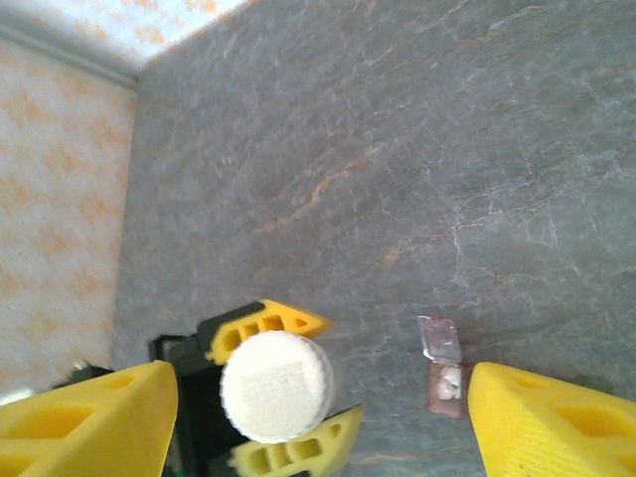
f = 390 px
Q: Work out how far the white ribbed cap is from the camera's viewpoint. Report lengths in cm. Just the number.
A: 14.8
Q: What would you say the width of the white ribbed cap is in cm? Just the number.
A: 4.4
